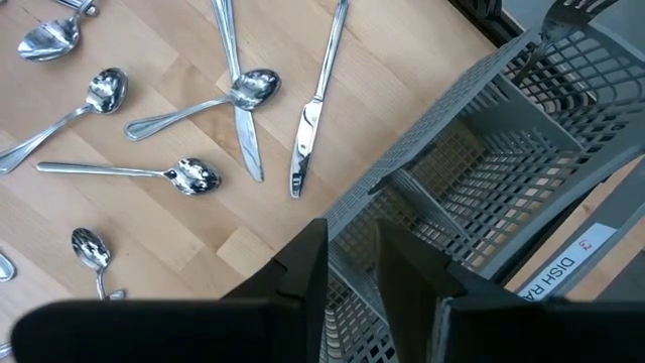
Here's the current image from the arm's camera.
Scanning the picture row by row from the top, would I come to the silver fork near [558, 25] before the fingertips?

Yes.

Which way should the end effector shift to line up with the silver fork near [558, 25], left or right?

It's right for the silver fork near [558, 25].

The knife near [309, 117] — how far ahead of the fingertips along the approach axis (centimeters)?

It's 26.7 cm.

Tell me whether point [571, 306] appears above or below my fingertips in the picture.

In the picture, point [571, 306] is below the fingertips.

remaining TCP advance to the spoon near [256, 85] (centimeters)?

24.9 cm more.

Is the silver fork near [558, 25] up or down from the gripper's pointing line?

It's up in the gripper's frame.

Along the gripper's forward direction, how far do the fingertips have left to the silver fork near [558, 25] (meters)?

Approximately 0.167 m.

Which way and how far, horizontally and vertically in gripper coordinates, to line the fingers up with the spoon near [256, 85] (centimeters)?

Move the gripper 7.7 cm left and 2.8 cm up.

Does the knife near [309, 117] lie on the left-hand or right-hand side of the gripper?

Should be left.

